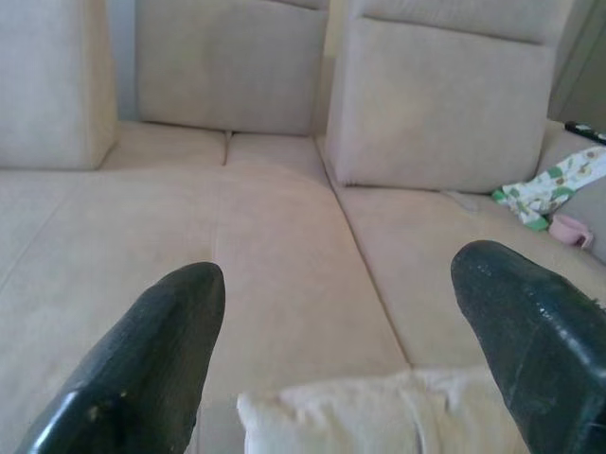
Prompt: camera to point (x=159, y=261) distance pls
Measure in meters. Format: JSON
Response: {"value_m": 0.63}

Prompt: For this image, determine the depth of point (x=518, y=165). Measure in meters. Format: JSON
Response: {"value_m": 0.99}

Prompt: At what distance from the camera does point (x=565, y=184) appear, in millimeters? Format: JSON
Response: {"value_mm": 930}

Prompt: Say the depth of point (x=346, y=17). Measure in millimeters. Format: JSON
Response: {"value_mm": 901}

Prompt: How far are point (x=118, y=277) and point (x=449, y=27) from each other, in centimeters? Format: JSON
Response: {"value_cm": 89}

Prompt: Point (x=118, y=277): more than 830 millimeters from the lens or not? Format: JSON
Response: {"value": false}

